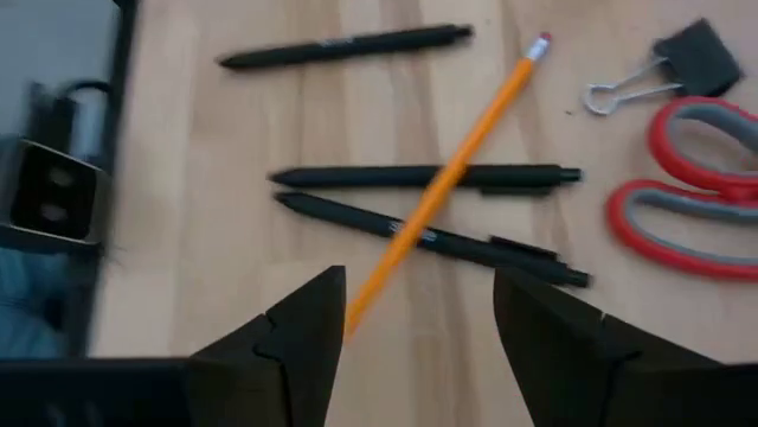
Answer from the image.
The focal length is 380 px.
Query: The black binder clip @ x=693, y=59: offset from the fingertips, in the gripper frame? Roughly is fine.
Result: right: 13 centimeters, up: 6 centimeters, forward: 8 centimeters
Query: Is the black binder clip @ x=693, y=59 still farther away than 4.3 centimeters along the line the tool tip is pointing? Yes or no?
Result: yes
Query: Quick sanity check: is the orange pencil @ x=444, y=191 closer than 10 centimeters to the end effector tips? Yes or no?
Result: yes
